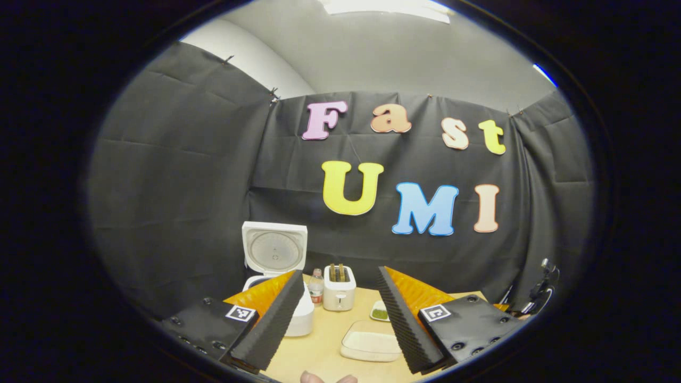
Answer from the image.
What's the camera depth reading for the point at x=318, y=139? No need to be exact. roughly 1089mm
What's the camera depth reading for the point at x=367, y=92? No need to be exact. roughly 1048mm
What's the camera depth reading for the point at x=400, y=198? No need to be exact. roughly 908mm
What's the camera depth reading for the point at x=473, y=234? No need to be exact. roughly 745mm
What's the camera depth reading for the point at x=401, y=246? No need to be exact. roughly 889mm
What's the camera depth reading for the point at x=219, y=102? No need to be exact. roughly 723mm
